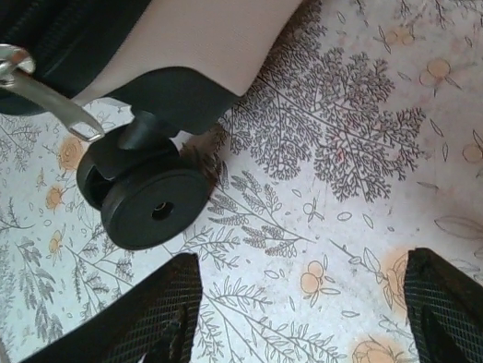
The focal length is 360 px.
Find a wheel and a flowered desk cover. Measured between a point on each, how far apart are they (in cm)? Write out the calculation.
Wheel: pixel (151, 204), depth ≈ 18.5 cm
Flowered desk cover: pixel (414, 115), depth ≈ 17.1 cm
Gap across the image ≈ 13.8 cm
Depth gap = 18.5 - 17.1 = 1.4 cm
Straight-line distance = sqrt(gap across the image^2 + depth gap^2) = sqrt(13.8^2 + 1.4^2) = 13.9 cm
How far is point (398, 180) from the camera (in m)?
0.168
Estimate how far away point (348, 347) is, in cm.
16.3
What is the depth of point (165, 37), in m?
0.129
